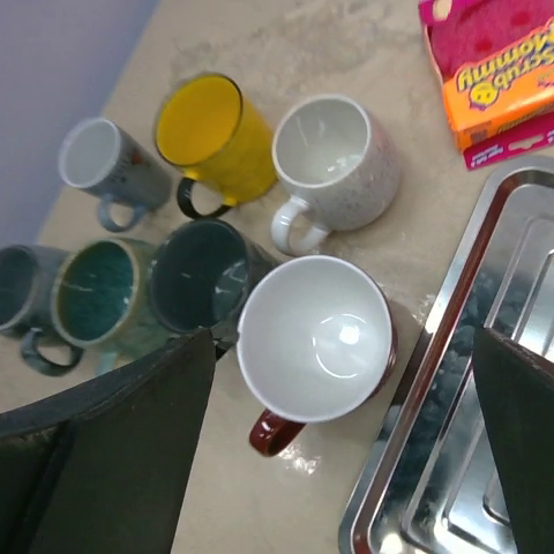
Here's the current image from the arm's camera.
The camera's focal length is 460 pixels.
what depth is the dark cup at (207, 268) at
388 millimeters

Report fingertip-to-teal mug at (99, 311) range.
346 millimeters

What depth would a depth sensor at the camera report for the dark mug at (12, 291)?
414 millimeters

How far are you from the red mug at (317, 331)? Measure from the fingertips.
241 millimeters

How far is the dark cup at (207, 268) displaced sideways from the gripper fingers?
118 millimeters left

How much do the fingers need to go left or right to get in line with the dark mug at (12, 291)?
307 millimeters left

